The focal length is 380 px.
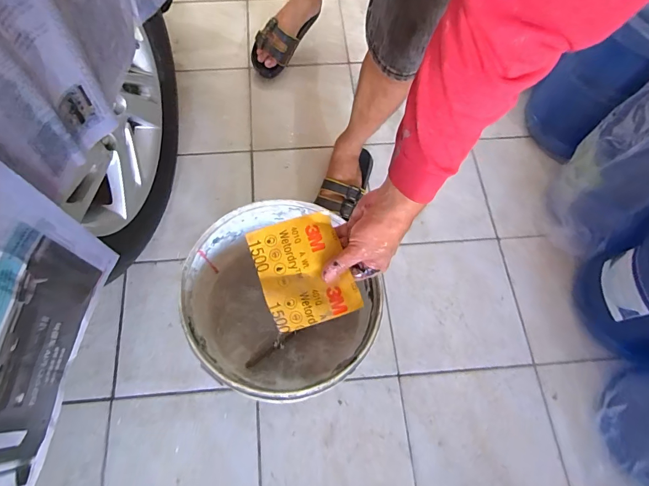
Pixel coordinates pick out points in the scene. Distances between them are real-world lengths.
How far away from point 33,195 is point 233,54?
3.122 feet

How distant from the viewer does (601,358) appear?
32.97 inches

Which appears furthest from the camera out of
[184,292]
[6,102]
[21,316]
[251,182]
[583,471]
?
[251,182]

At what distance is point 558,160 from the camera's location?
0.983 metres

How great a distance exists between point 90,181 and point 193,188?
1.109 feet

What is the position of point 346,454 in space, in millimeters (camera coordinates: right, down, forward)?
(42, 421, 766)

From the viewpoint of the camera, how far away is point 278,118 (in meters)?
1.087

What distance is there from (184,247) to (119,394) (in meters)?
0.353

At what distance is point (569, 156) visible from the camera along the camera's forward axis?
94.4 centimetres

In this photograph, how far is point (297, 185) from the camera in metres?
1.019

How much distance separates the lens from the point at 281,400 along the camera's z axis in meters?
0.536

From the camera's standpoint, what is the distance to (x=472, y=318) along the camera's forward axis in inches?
34.79

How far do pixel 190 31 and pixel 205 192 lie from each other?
649 millimetres

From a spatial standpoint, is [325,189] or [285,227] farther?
[325,189]

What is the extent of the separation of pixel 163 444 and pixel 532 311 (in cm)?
84.9

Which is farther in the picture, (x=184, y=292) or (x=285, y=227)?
(x=184, y=292)

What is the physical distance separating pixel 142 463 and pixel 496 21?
34.66 inches

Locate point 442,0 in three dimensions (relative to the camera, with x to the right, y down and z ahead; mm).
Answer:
(149, -310, 497)

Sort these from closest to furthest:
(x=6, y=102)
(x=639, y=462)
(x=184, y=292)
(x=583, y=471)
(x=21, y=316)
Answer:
(x=6, y=102) → (x=21, y=316) → (x=184, y=292) → (x=639, y=462) → (x=583, y=471)

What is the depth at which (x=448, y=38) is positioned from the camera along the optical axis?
344 millimetres

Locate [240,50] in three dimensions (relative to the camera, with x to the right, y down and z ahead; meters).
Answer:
(-0.272, -0.621, 1.224)

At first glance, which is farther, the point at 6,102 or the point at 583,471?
the point at 583,471

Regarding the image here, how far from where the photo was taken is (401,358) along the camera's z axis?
2.789ft
